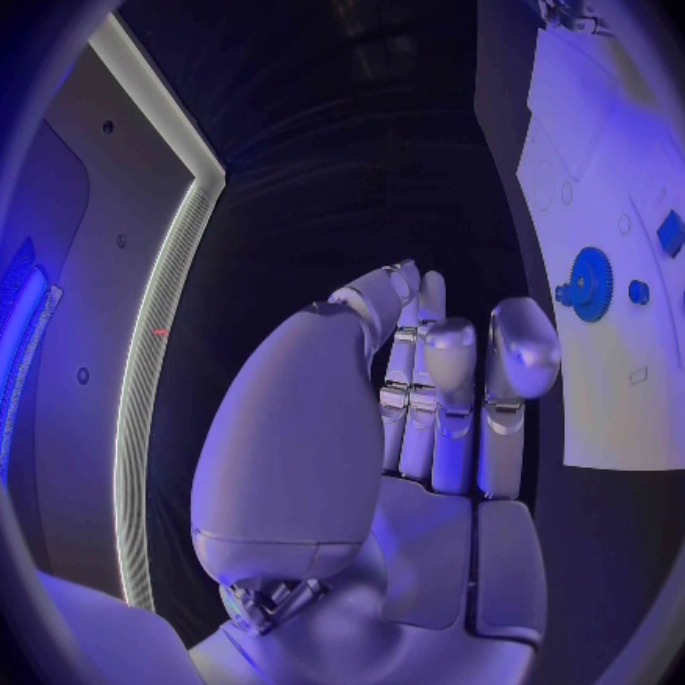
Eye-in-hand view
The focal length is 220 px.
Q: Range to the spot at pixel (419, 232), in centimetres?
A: 72.0 centimetres.
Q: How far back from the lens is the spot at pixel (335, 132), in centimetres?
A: 109.8 centimetres.
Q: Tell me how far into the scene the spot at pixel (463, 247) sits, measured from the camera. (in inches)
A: 25.3 inches.
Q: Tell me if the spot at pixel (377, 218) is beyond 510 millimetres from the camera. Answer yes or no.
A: Yes.
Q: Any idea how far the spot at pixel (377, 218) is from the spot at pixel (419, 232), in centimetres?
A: 18.5 centimetres.
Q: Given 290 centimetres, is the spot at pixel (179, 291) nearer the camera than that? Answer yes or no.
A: Yes.
